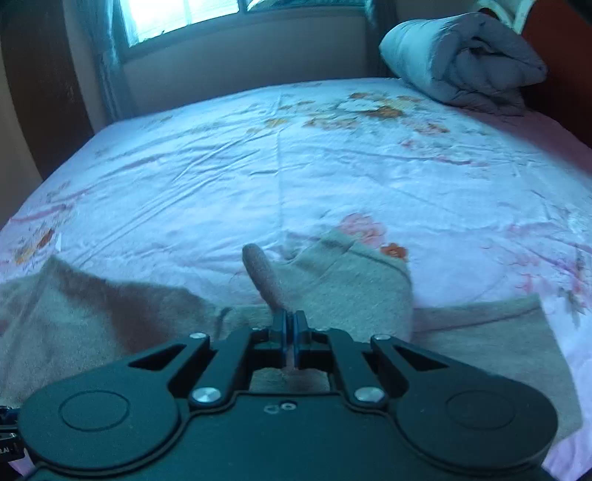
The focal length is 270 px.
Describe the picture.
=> A black gripper is held over a grey garment on a bed with a floral sheet, with a rolled-up quilt and a window behind.
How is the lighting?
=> Dim, with a bluish tint
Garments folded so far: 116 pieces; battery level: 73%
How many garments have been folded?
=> 116 pieces
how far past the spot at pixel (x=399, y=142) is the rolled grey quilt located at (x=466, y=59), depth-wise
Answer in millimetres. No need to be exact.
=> The distance from the camera to the rolled grey quilt located at (x=466, y=59) exceeds that to the spot at pixel (x=399, y=142) by 70 mm.
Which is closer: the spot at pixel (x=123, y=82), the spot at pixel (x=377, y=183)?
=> Out of the spot at pixel (x=123, y=82) and the spot at pixel (x=377, y=183), closest to the camera is the spot at pixel (x=377, y=183).
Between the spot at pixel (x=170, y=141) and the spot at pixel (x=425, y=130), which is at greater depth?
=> Of the two, the spot at pixel (x=170, y=141) and the spot at pixel (x=425, y=130), the farther is the spot at pixel (x=170, y=141).
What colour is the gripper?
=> Black
